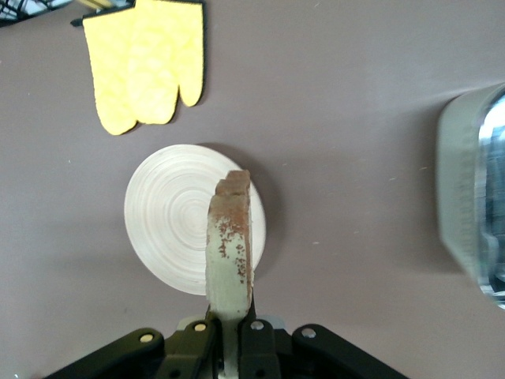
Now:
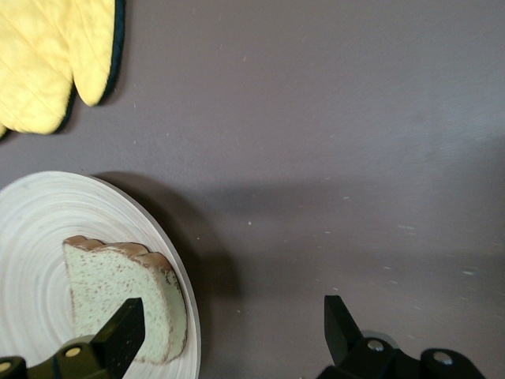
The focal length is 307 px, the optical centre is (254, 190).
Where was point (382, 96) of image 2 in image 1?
[348, 96]
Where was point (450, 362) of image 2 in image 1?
on the gripper
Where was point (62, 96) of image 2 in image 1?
[173, 102]
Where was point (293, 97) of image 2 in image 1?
[304, 98]
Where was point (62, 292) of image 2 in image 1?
[179, 213]
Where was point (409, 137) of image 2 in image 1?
[362, 116]
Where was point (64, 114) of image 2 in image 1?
[173, 111]
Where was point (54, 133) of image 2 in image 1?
[167, 123]
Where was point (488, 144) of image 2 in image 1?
[399, 117]
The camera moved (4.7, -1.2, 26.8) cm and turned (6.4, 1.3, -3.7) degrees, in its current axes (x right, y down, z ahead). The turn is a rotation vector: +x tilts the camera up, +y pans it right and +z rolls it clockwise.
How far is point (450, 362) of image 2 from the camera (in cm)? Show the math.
Same point in image 1: it moves with the camera, so can't triangulate
Depth by eye ≈ 9.3 cm
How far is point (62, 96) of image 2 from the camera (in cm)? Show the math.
Same point in image 1: (173, 102)
Lens distortion: small
Corrected for the turn = (173, 102) rotated by (-6.4, -1.3, 3.7) degrees = (172, 133)
Parallax in x = 172 − 62 = 110 px
Pixels from centre = 172 − 254 = -82 px
Depth = (focal length × move right − pixels from centre × move ahead) / parallax = (307 × 4.7 − (-82) × 26.8) / 110 = (1442.9 − (-2197.6)) / 110 = 3640.5 / 110 = 33.1 cm
